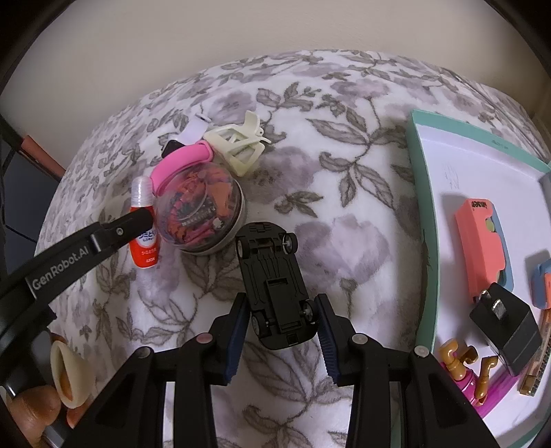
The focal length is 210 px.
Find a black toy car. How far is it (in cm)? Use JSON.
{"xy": [284, 319], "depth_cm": 10.2}
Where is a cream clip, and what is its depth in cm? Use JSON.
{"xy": [228, 140], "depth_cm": 15.8}
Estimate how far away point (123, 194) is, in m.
0.213
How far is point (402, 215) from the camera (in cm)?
12.8
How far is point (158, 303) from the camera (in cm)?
14.8
